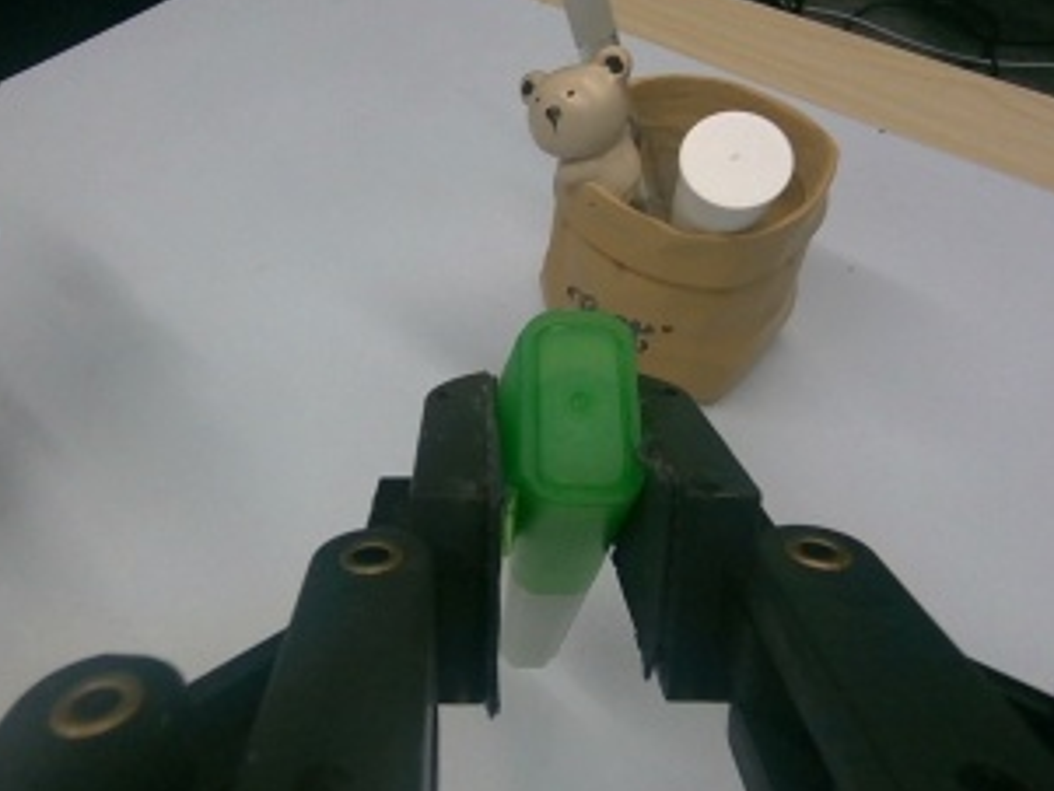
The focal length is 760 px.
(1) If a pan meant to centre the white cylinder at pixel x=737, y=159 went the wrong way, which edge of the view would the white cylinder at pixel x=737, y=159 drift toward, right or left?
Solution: right
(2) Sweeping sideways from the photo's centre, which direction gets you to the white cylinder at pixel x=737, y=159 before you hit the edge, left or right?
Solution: right
